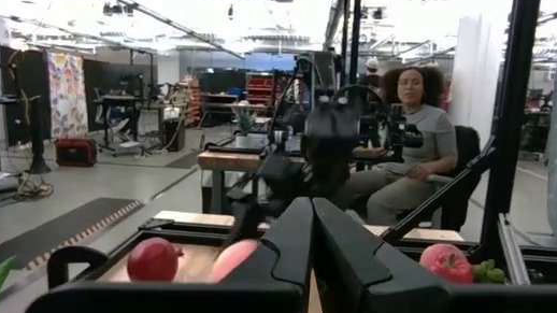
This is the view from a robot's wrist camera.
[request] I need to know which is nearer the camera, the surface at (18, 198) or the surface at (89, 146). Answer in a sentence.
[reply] The surface at (18, 198) is nearer.
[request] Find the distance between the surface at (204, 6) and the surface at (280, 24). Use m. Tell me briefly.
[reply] Approximately 1.17 m.
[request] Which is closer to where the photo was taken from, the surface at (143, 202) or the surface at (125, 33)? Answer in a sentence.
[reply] The surface at (143, 202) is the nearer one.
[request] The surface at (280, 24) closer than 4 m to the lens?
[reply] no
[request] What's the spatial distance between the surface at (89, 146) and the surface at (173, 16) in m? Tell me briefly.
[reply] roughly 2.31 m
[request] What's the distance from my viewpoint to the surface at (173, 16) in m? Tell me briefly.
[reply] Roughly 5.33 m from the viewpoint.
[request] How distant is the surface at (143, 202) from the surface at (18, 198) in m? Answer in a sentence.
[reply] I'd say 1.23 m.
